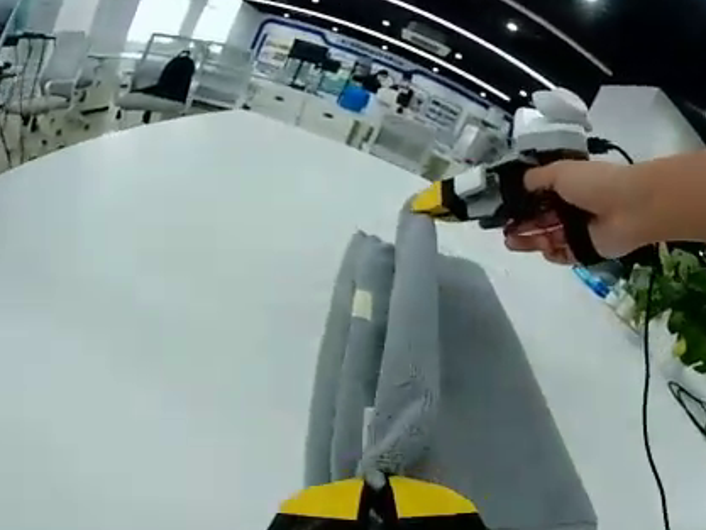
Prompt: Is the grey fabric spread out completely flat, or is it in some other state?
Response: Partly folded

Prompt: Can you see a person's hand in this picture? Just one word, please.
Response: Yes

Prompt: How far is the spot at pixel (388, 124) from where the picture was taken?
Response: 2590 millimetres.

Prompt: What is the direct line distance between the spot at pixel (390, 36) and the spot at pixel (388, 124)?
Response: 4277 millimetres.

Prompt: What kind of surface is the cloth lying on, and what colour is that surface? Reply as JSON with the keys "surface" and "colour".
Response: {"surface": "table", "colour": "white"}

